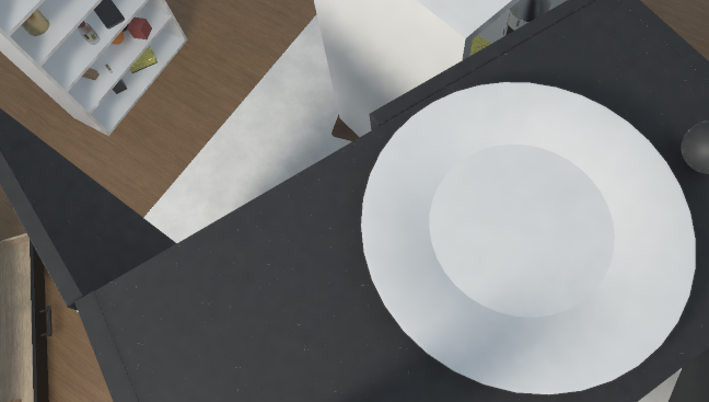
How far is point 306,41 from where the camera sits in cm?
122.1

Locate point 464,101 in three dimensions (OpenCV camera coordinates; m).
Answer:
(0.088, -0.079, 0.418)

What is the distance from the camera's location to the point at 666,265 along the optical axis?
0.358 meters

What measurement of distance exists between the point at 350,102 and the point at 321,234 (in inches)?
25.13

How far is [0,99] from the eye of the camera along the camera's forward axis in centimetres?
227.3

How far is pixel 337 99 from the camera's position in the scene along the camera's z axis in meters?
1.056

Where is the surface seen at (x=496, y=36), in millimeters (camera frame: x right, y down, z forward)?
(233, -270, 859)

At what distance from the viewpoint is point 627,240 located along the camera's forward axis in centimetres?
37.4

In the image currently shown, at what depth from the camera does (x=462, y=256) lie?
38.3 cm

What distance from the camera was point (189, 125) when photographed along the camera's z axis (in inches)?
84.39

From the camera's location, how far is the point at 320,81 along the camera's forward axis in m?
1.176

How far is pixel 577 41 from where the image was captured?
0.448 meters

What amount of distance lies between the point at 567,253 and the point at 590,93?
14.2cm

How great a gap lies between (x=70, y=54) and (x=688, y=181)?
2.062m

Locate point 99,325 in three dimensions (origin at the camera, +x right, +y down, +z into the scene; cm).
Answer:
(-18.2, 8.9, 39.2)

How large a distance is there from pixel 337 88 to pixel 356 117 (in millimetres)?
71

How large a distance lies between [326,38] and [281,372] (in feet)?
2.097
